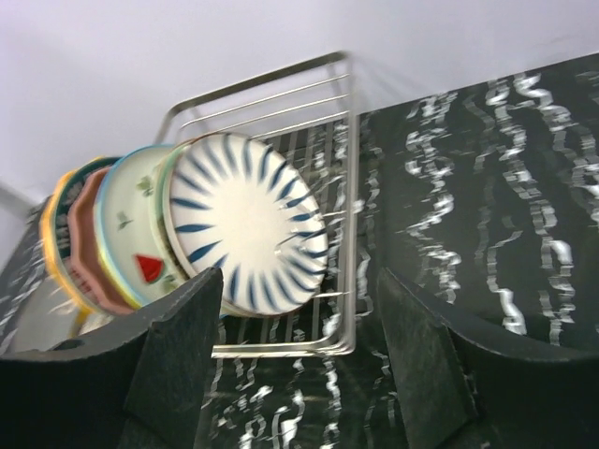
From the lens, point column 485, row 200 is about 41.4 cm away.
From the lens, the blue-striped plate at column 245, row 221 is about 38.1 cm away.
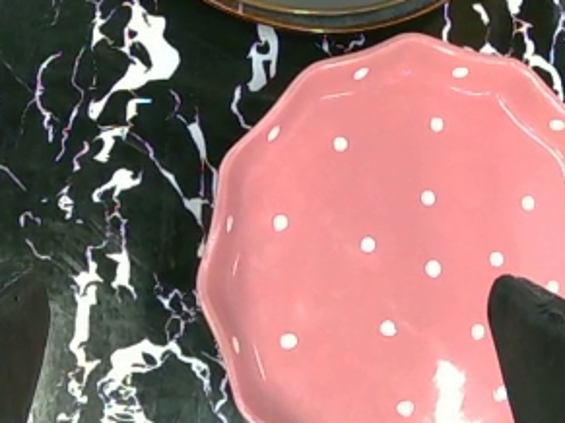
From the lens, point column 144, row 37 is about 34.6 cm away.
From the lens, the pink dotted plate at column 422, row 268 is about 32.7 cm away.
